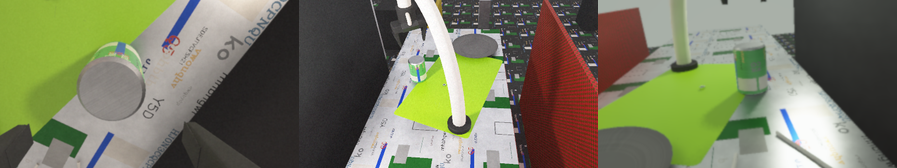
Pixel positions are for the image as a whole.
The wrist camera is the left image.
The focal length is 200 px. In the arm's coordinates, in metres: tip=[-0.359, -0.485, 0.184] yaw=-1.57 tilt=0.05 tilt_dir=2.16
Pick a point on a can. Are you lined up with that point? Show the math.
Can: at (112, 83)
Where the gripper would land: (116, 83)
Gap right in the image ≈ -0.004 m
Gap up in the image ≈ 0.001 m
Image right, in the arm's axes = (cos(yaw), sin(yaw)) = (cos(-1.57), sin(-1.57)) = (0.001, -1.000)
Image up, in the arm's axes = (-sin(yaw), cos(yaw)) = (1.000, 0.001)
Move = gap right × image right + gap up × image up = -0.004 × (0.001, -1.000) + 0.001 × (1.000, 0.001) = (0.001, 0.004) m
New position = tip + move = (-0.359, -0.485) + (0.001, 0.004) = (-0.358, -0.481) m
Distance to move = √(0.001² + 0.004²) = 0.004 m
Lined up (within 0.02 m)? 0.004 < 0.02, so yes
